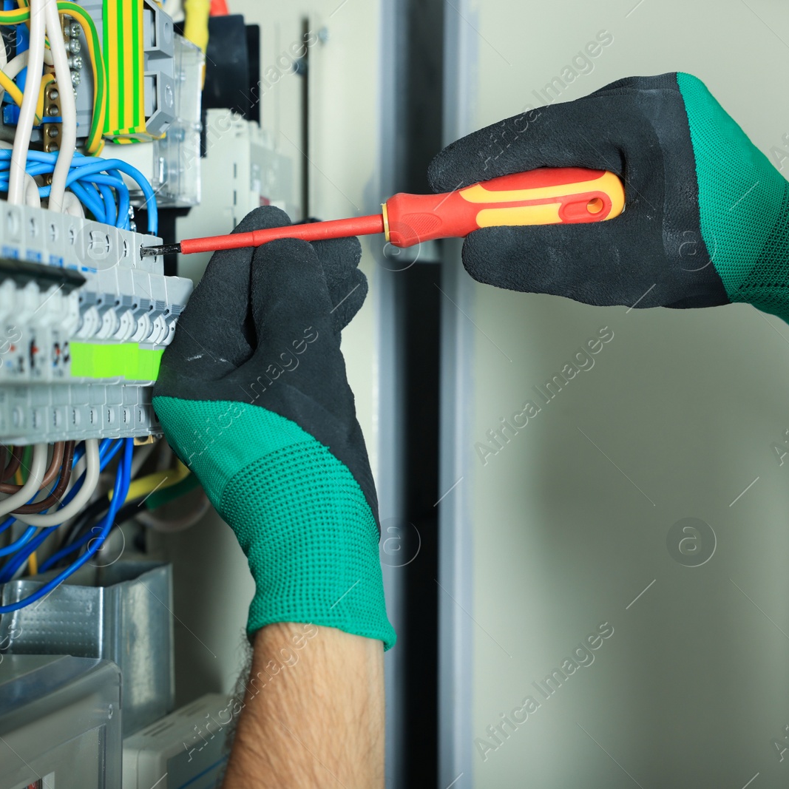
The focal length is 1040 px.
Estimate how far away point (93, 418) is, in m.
0.425
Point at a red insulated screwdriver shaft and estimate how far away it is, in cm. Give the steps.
Location: (454, 209)
Edge pixels: (141, 252), (624, 188)
Size in the image = sqrt((624 - 141)**2 + (252 - 188)**2) = 487 px
Real size ~ 20.4 cm
Depth = focal length * real size / size in the image = 1040 * 20.4 / 487 = 43.6 cm
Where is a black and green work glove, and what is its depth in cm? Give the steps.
Location: (281, 427)
Edge pixels: (242, 221), (320, 622)
Size in the image = sqrt((320 - 242)**2 + (622 - 221)**2) = 409 px
Real size ~ 16.6 cm
Depth = focal length * real size / size in the image = 1040 * 16.6 / 409 = 42.2 cm
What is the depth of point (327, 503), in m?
0.415
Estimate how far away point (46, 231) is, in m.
0.381
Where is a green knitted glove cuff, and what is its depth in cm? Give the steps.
Location: (286, 514)
Edge pixels: (177, 398), (387, 648)
Size in the image = sqrt((387 - 177)**2 + (648 - 398)**2) = 326 px
Real size ~ 13.1 cm
Depth = focal length * real size / size in the image = 1040 * 13.1 / 326 = 41.8 cm
